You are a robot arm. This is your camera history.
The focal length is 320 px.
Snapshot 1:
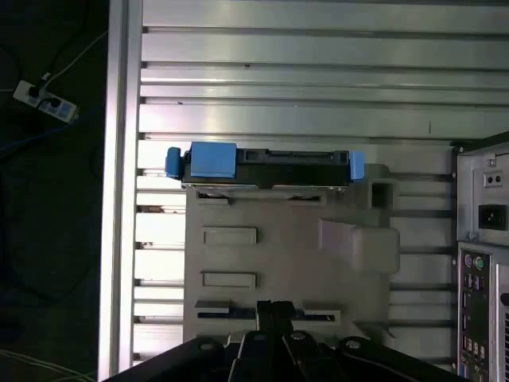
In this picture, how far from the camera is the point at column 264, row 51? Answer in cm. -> 35.0 cm
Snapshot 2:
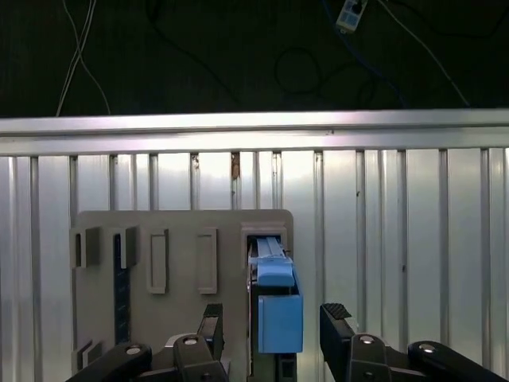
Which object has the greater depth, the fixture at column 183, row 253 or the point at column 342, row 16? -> the point at column 342, row 16
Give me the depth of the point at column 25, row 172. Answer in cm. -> 30.9 cm
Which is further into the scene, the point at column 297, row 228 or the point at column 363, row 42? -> the point at column 363, row 42
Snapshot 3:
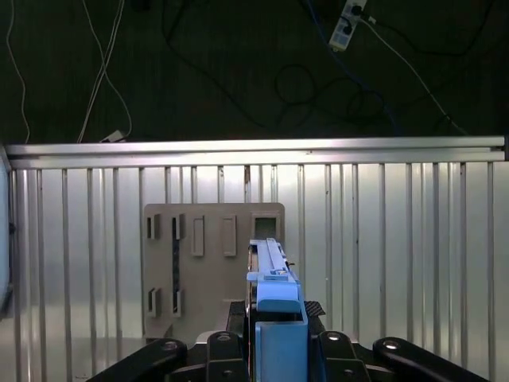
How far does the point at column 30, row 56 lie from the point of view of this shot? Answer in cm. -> 132.7 cm
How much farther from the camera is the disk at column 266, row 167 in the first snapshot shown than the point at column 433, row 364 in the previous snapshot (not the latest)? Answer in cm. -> 9.1 cm
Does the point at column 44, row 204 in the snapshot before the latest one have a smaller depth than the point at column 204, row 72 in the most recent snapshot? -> yep
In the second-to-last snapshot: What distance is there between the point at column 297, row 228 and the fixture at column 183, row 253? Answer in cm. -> 11.1 cm
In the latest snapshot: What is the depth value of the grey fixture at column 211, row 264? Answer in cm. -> 46.4 cm
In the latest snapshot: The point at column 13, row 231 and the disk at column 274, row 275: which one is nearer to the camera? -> the disk at column 274, row 275
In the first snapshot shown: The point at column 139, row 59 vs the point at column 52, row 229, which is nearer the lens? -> the point at column 139, row 59
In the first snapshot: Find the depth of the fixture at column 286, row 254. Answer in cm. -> 33.2 cm
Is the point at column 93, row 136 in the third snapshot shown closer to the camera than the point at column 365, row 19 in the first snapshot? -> nope
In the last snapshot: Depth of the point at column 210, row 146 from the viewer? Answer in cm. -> 47.1 cm
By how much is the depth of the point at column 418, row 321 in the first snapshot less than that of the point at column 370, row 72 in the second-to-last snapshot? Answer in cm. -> 78.6 cm
